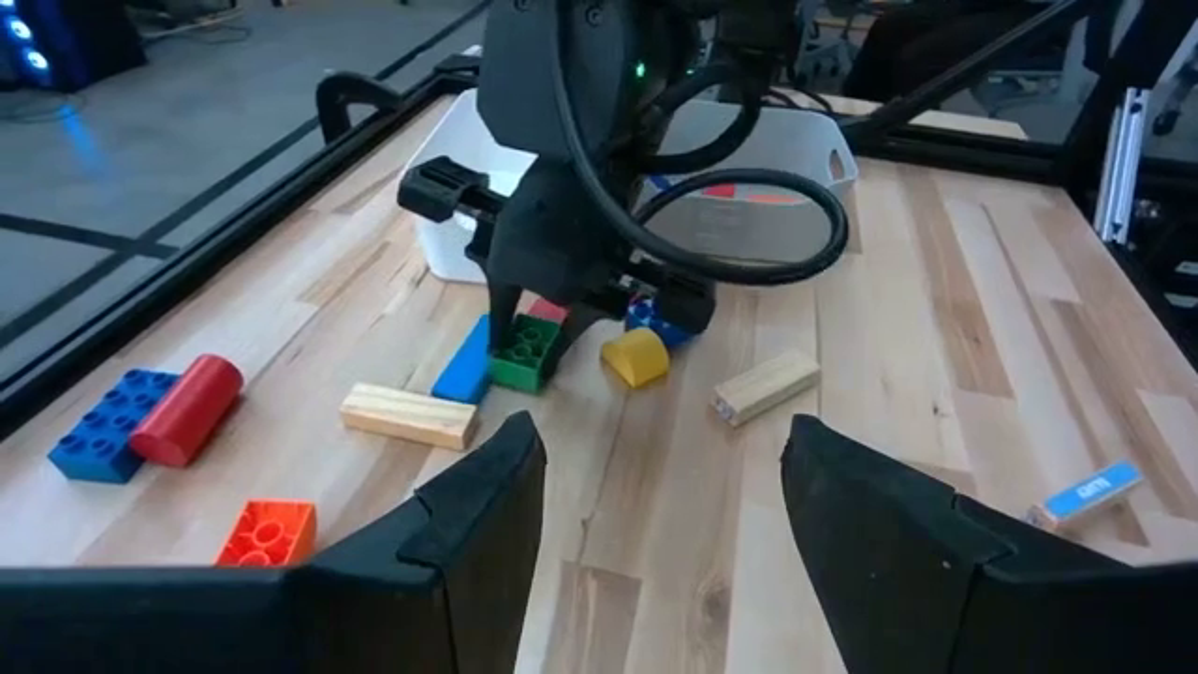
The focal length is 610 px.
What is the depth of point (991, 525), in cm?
6.6
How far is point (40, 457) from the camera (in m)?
0.33
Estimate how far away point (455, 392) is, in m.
0.36
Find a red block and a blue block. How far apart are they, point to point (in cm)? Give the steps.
Red block: pixel (169, 439), depth ~ 31.5 cm
Blue block: pixel (94, 455), depth ~ 31.0 cm
Offset across the image ~ 3.6 cm
Depth offset = 31.5 - 31.0 = 0.5 cm
Straight-line distance = sqrt(offset across the image**2 + depth offset**2) = sqrt(3.6**2 + 0.5**2) = 3.6 cm
